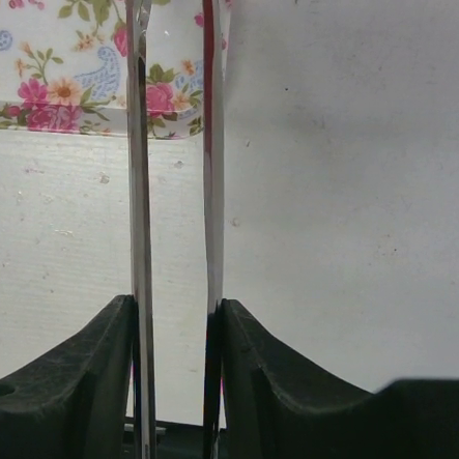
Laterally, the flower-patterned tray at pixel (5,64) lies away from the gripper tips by 86 millimetres left.
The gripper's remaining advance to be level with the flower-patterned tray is 133 millimetres.
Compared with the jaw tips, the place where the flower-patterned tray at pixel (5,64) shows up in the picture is higher.
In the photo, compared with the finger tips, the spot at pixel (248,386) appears lower.
